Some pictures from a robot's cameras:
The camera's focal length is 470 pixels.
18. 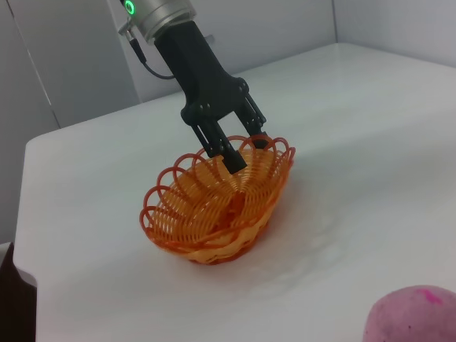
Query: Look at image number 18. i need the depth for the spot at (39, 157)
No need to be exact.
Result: The spot at (39, 157) sits about 71 centimeters away.
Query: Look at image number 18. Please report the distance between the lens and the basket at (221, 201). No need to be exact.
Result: Maybe 44 centimeters.
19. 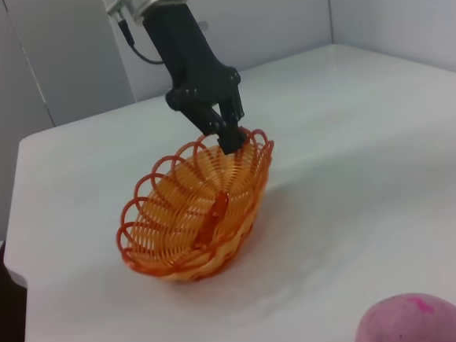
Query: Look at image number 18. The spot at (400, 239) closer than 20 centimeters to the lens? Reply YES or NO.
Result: NO.
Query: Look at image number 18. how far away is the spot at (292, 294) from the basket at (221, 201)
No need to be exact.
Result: Around 13 centimeters, point to point.
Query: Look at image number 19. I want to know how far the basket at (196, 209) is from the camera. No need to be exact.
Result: Roughly 43 centimeters.
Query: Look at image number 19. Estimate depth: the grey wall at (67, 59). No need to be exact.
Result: Around 117 centimeters.
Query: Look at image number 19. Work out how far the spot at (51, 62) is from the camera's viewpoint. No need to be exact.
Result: It's about 117 centimeters away.
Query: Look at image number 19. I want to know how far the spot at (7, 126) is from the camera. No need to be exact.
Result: 121 centimeters or so.
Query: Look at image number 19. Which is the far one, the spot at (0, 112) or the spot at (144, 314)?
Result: It would be the spot at (0, 112).
